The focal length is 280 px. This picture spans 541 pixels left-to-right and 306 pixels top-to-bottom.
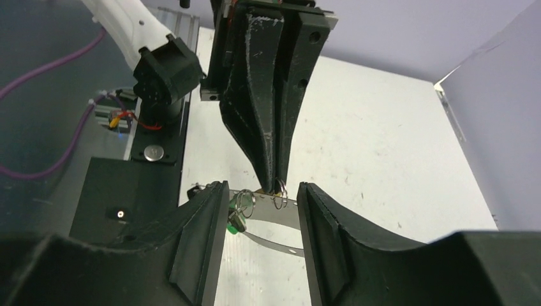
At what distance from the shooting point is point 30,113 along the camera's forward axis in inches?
16.58

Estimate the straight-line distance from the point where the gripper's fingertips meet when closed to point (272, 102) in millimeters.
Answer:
65

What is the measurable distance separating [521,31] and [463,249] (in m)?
0.914

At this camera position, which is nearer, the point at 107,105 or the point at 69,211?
the point at 69,211

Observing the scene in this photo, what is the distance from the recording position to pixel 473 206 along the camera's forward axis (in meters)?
0.640

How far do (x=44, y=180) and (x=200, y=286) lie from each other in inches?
16.09

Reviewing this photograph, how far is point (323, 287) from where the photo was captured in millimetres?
94

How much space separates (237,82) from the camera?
199 millimetres

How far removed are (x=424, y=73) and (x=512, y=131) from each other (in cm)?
28.4

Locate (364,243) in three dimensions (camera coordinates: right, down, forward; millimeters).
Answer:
(22, 21, 64)

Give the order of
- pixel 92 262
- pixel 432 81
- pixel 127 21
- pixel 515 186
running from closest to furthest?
pixel 92 262
pixel 127 21
pixel 515 186
pixel 432 81

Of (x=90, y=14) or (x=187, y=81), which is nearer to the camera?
(x=187, y=81)

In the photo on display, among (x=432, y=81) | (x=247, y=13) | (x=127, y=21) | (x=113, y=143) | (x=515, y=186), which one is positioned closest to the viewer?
(x=247, y=13)

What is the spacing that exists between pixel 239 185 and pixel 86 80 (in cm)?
32.5

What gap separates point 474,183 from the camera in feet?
2.237

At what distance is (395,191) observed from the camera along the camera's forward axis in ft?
1.919

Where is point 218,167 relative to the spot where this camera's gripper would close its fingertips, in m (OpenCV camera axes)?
(-0.083, 0.007, 0.330)

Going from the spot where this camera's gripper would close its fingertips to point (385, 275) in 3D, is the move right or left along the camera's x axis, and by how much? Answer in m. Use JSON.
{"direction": "right", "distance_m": 0.025}

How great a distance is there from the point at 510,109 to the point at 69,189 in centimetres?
93.4

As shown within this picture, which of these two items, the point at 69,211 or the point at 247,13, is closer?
the point at 247,13

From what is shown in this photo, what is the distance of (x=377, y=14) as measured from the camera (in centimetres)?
65.8

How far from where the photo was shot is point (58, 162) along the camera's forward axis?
40.1 centimetres

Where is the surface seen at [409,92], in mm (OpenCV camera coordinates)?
(403, -171, 786)

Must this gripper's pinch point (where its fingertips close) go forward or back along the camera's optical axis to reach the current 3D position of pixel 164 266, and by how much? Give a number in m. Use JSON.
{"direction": "back", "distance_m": 0.088}

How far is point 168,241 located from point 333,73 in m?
0.712

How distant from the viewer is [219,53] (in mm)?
197

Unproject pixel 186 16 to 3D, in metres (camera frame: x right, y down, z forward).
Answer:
(-0.188, -0.313, 0.632)
